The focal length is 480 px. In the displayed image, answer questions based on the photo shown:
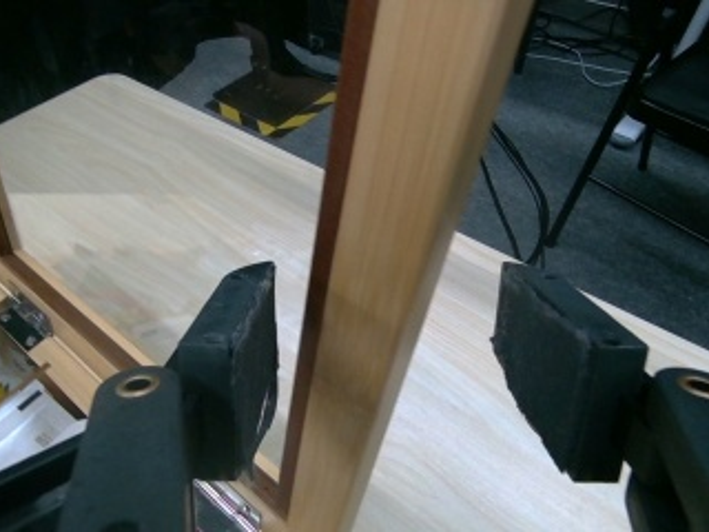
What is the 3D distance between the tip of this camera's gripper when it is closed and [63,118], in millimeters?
130

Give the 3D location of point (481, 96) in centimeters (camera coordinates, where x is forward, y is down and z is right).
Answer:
(7.0, -2.5, 1.8)

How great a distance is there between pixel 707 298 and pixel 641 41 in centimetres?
113.8

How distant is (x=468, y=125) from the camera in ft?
0.23

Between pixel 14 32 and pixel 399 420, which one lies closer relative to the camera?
pixel 14 32

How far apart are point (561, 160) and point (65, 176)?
141.7 centimetres

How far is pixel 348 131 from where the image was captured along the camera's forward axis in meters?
0.08

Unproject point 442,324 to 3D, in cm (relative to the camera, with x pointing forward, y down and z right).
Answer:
(31.0, 3.8, 5.6)

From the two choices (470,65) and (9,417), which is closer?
(470,65)

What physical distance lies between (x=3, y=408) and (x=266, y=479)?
0.12 metres

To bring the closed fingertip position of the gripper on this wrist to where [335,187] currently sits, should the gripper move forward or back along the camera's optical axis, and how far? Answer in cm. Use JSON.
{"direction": "back", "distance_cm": 2.5}

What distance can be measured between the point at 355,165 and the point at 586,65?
1939mm

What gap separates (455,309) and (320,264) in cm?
23.4

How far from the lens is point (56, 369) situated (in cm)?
21.0

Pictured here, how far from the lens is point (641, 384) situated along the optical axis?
67 mm

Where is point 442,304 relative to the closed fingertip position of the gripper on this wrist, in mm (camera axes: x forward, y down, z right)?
(207, 19, 51)

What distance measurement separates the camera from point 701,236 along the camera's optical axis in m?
1.08

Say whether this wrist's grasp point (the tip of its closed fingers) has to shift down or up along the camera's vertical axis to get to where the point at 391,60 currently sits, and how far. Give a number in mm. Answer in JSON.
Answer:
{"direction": "up", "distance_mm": 36}

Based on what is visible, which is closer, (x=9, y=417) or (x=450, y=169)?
(x=450, y=169)

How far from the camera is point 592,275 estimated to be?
3.700ft

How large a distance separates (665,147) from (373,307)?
1633 mm

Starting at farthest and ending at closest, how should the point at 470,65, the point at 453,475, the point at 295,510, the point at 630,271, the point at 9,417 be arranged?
1. the point at 630,271
2. the point at 453,475
3. the point at 9,417
4. the point at 295,510
5. the point at 470,65

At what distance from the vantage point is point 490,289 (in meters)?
0.33

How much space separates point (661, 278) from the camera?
1121 mm

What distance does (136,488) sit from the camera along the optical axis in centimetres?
4.7

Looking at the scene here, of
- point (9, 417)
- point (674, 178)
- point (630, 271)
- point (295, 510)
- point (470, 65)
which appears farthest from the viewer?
point (674, 178)

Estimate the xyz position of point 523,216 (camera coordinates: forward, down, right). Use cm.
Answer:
(125.9, -13.0, 43.9)
